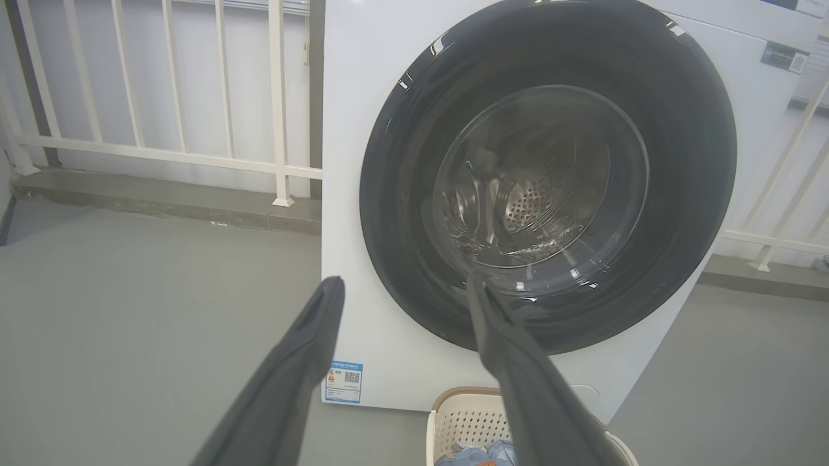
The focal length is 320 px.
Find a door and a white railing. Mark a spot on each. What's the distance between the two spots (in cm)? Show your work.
Door: at (687, 162), depth ~ 37.0 cm
White railing: at (279, 97), depth ~ 103.6 cm
Offset in the image plane ~ 83.8 cm
Depth offset = 103.6 - 37.0 = 66.6 cm
Straight-line distance = sqrt(offset in the image plane**2 + depth offset**2) = sqrt(83.8**2 + 66.6**2) = 107.0 cm
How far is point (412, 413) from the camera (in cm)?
59.5
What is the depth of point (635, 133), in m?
0.380
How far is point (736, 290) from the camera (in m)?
1.199
